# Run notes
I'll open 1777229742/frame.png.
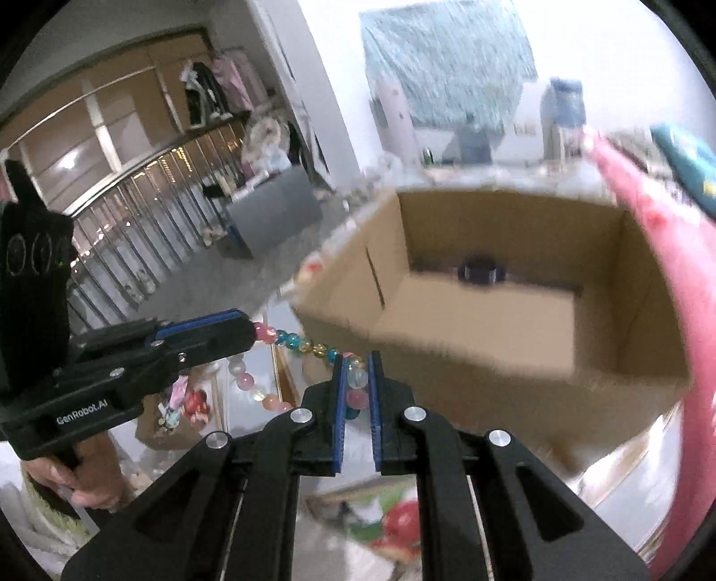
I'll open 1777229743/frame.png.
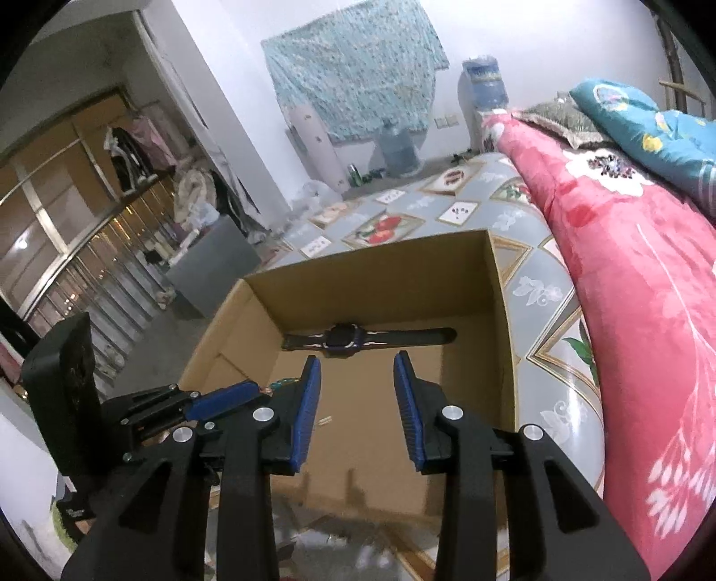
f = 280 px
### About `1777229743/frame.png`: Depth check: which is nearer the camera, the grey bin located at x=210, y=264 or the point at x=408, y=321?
The point at x=408, y=321, it seems.

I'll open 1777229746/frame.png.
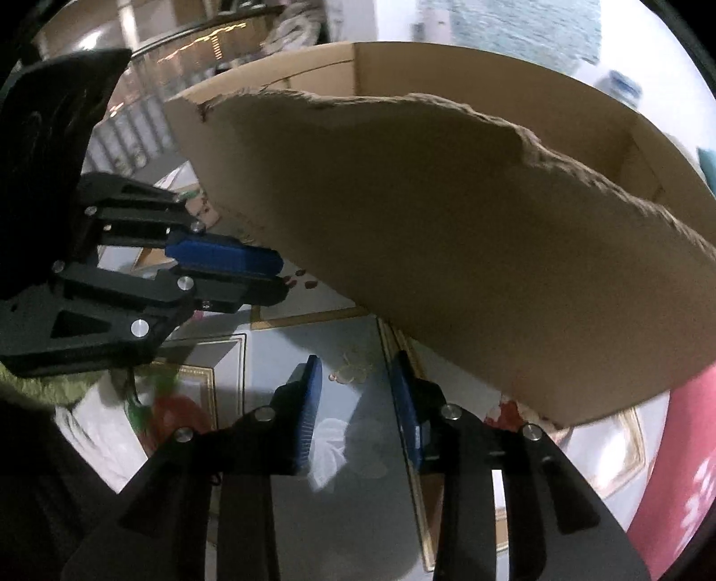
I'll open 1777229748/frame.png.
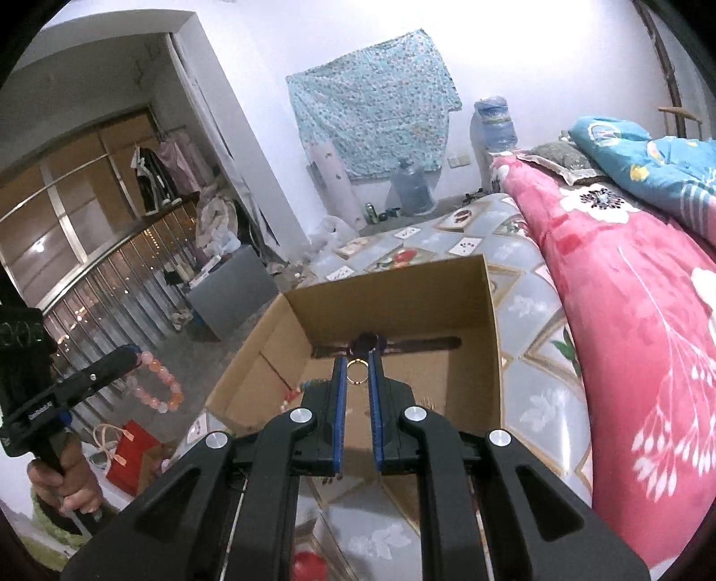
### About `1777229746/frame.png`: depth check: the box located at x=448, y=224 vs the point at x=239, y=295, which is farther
Farther: the point at x=239, y=295

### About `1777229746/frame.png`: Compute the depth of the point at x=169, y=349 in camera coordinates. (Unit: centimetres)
14.4 centimeters or so.

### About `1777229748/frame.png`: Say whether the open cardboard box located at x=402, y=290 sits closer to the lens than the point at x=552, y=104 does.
Yes

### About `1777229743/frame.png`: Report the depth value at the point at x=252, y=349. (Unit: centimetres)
About 33.9 centimeters from the camera.

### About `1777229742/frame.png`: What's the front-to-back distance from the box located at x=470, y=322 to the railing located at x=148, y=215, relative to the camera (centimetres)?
The railing located at x=148, y=215 is farther by 156.2 centimeters.

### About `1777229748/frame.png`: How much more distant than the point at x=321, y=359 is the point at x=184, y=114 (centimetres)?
154.0 centimeters more distance.

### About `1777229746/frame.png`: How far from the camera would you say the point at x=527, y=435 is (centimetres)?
Close to 6.2 centimeters.

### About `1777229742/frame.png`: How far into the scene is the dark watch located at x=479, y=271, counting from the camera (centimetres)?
The camera is 32.0 centimeters from the dark watch located at x=479, y=271.

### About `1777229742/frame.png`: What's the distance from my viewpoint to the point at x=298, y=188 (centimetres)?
The point at x=298, y=188 sits about 162.3 centimeters away.

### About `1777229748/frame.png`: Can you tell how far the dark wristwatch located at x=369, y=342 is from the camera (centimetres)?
It's about 39.7 centimeters away.

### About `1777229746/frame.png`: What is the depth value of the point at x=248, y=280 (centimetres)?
Roughly 11.6 centimeters from the viewpoint.

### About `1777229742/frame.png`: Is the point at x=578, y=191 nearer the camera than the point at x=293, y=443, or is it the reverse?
The point at x=293, y=443 is closer to the camera.

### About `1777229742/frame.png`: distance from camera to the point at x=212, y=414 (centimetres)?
Somewhere near 29.3 centimeters.

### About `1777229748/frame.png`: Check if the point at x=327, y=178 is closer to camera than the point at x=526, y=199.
No

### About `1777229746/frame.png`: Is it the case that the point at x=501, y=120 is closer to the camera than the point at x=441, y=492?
Yes

